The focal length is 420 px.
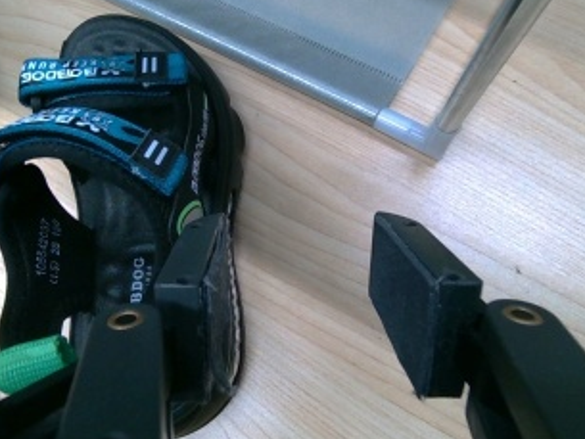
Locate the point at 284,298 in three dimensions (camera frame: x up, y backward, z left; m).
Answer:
(-0.036, -0.192, 0.004)

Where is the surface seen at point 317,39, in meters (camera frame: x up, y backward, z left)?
(0.096, -0.223, -0.013)

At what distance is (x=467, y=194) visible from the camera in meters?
0.199

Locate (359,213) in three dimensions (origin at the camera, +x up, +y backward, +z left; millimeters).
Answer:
(3, -200, -31)

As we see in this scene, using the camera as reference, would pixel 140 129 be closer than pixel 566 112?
Yes

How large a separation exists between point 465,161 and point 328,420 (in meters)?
0.133

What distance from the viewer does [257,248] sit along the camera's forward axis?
0.652 ft

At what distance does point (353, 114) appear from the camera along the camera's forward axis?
20.7 cm

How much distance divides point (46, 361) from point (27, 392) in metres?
0.040

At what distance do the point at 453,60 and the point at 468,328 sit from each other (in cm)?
18.1

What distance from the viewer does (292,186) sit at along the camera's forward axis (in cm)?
20.5

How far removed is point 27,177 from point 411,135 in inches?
6.37

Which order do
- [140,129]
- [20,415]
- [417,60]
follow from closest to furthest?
[20,415] → [140,129] → [417,60]

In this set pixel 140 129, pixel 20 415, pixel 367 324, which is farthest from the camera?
pixel 367 324

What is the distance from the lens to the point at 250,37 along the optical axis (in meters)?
0.223

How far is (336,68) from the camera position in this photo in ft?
0.706

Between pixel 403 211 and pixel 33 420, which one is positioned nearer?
pixel 33 420

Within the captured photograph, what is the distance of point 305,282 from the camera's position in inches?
7.61

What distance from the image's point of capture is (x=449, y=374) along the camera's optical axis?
77 mm

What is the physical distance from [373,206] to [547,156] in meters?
0.084

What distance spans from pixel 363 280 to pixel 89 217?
126 millimetres

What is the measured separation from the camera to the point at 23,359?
94 millimetres
